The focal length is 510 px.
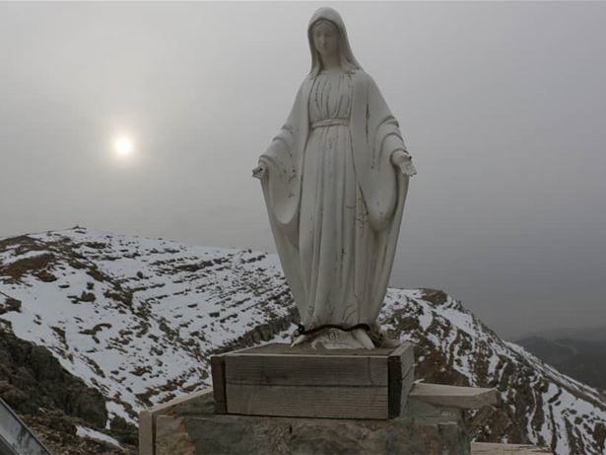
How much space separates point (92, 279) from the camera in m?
21.7

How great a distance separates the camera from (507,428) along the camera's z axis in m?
20.5

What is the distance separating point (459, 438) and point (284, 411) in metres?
1.13

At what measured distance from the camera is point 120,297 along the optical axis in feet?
69.9

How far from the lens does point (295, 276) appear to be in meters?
4.70

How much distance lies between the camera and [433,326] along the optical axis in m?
28.7

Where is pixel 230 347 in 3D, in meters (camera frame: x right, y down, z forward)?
(-3.18, 5.23, 22.15)

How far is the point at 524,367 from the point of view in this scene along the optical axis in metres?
28.5

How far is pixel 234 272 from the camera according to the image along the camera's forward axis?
111 ft

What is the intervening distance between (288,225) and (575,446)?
72.1 feet

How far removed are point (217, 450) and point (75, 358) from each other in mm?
12381

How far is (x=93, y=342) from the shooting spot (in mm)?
16456

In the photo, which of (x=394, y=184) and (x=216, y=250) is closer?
(x=394, y=184)

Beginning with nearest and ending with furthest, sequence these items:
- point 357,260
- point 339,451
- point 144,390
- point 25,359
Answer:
point 339,451 < point 357,260 < point 25,359 < point 144,390

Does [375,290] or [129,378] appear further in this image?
[129,378]

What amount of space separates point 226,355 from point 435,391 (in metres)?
1.68

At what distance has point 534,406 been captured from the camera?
24362 mm

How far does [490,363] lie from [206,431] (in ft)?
84.5

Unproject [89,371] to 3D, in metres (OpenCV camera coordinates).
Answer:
(-5.92, 3.99, 13.86)

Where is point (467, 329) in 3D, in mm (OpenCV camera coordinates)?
(9788, 6061, 31401)

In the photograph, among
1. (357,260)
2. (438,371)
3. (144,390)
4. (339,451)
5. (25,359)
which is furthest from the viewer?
(438,371)

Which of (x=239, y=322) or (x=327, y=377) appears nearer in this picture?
(x=327, y=377)

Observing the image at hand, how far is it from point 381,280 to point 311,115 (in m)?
1.61
